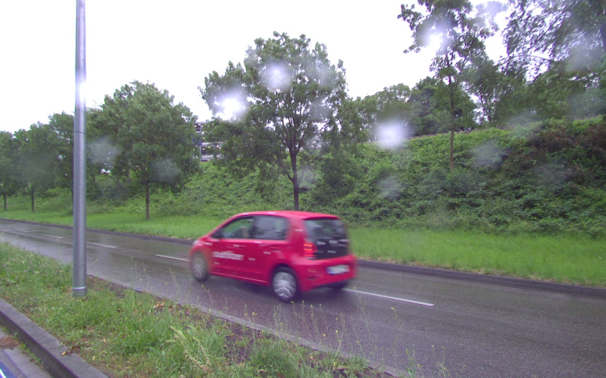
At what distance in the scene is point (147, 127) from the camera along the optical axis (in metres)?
26.0

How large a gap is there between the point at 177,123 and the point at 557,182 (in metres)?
23.6

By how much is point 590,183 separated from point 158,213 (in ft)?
94.6

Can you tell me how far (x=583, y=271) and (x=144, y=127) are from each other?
24.2m

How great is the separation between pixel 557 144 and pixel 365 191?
9.84 m

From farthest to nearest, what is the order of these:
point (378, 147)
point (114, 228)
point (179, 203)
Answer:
point (179, 203)
point (378, 147)
point (114, 228)

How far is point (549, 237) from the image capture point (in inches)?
505

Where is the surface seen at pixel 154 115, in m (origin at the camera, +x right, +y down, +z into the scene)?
(-11.19, -5.42, 27.42)

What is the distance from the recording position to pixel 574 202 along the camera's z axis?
48.8 ft

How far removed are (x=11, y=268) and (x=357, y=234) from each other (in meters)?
5.83

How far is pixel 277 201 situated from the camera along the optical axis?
26190 millimetres

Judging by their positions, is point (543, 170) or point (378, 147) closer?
point (543, 170)

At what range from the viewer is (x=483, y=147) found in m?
21.2

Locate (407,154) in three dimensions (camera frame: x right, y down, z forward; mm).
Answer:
(6662, -2137, 23659)

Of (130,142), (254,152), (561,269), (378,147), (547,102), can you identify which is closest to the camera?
(561,269)

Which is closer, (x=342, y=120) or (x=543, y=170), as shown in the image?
(x=342, y=120)

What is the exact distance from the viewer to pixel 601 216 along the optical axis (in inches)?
512

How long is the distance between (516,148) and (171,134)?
72.1ft

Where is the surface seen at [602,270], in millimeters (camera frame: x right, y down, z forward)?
(6112, 1632, 7632)

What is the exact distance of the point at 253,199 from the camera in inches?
1082

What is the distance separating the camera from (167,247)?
1740cm

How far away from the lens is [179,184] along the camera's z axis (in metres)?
24.7

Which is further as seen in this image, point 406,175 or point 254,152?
point 406,175
